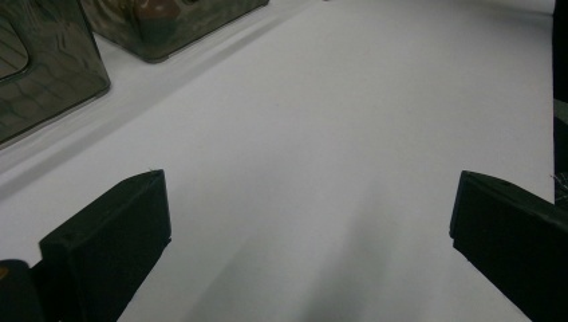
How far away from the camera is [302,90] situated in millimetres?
211

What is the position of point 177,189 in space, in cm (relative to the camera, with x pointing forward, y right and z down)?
(14.9, -5.5, 1.5)

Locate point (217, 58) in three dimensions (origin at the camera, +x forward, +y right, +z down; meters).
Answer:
(0.224, -0.051, -0.079)

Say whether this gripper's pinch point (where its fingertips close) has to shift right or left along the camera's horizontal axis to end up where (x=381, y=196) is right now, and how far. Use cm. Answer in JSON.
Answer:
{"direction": "right", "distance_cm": 4.4}

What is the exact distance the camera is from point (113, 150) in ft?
0.52

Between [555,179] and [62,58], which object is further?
[555,179]

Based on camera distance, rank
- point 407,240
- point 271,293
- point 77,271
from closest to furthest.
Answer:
point 77,271
point 271,293
point 407,240

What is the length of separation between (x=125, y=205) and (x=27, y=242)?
0.326 feet

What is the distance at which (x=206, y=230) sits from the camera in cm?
13.7

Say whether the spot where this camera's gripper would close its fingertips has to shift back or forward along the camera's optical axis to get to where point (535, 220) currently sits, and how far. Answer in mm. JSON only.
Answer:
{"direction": "back", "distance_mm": 52}

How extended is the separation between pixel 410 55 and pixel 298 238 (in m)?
0.21

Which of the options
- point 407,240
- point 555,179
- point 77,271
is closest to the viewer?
point 77,271

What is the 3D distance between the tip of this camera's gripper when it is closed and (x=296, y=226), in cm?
3.9

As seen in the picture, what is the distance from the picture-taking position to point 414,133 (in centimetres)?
19.7

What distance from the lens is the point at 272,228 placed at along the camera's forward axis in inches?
5.57

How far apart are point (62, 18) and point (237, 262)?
0.486ft

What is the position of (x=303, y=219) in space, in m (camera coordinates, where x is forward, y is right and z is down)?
(0.147, 0.010, 0.029)

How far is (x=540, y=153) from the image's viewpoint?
0.20 metres

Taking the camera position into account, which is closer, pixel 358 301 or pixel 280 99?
pixel 358 301

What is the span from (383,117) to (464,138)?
57 millimetres

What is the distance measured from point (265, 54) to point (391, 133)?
0.383 feet

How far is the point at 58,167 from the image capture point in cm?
14.9

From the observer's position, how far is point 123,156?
0.517ft

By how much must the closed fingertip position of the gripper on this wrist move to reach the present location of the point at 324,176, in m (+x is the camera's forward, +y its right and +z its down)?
(0.052, 0.014, 0.001)

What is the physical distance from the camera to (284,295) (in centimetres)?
12.3

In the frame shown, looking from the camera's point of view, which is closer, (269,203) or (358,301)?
(358,301)

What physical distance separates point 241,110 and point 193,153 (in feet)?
0.15
